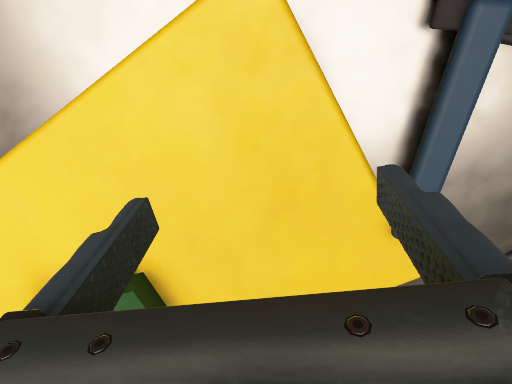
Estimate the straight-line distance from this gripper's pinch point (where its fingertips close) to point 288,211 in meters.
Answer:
0.135

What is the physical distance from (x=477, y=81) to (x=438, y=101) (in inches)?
1.00

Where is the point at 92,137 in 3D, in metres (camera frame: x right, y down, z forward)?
(-0.138, -0.046, 0.260)

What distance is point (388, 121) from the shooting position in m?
0.255

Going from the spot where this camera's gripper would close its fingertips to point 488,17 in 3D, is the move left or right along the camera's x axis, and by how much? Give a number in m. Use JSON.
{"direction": "right", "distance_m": 0.145}

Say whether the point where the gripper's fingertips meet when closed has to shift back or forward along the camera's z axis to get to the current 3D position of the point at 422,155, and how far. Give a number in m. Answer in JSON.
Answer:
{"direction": "forward", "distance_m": 0.089}

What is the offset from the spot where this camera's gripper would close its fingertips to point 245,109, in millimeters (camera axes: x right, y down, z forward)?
(-10, -69, 89)

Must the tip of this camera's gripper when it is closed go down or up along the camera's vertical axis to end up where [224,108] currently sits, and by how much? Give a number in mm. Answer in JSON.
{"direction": "up", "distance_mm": 70}

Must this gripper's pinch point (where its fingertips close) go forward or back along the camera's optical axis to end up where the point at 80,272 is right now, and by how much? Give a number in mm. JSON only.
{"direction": "back", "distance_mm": 47}

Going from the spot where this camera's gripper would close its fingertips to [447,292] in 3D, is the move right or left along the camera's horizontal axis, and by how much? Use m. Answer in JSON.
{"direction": "right", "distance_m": 0.034}

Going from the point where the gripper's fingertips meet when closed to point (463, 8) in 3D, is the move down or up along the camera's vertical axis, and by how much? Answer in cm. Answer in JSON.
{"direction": "up", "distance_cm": 12.5}

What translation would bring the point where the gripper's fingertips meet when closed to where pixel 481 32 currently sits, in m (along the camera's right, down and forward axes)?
(0.143, -0.107, 0.046)

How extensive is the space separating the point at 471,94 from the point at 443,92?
0.018 m

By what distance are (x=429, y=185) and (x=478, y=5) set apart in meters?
0.126

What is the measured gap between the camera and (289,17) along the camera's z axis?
212 millimetres

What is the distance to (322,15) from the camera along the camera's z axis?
222 millimetres

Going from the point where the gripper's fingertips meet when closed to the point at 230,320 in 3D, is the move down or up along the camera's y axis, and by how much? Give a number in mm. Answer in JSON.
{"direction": "down", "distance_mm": 22}

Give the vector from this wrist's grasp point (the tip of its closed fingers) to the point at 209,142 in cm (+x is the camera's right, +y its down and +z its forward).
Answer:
(-4.1, -4.5, 10.4)

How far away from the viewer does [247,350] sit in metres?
0.055

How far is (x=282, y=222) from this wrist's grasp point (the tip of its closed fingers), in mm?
142
